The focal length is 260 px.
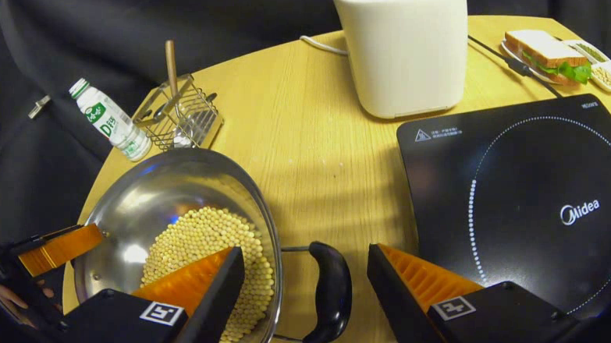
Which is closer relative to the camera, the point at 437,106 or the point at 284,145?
the point at 437,106

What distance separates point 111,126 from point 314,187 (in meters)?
0.350

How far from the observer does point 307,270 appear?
211 mm

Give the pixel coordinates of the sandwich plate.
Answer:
[554, 58]

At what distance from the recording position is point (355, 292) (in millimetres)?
185

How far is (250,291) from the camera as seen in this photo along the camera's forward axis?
0.200m

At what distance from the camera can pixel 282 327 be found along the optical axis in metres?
0.180

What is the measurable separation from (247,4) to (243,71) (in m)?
0.222

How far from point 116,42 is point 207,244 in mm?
679

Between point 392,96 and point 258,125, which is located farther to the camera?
point 258,125

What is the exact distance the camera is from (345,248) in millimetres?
213

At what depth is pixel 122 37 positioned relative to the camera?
1.510 ft

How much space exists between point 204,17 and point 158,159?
1.668 ft

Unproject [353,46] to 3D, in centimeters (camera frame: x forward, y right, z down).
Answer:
(21.3, 4.7, -13.6)

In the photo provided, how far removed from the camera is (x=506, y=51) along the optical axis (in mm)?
264

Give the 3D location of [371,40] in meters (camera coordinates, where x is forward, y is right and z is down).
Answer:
(0.190, 0.060, -0.129)

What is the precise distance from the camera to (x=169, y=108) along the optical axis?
0.889 feet

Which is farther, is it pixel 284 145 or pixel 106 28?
pixel 106 28
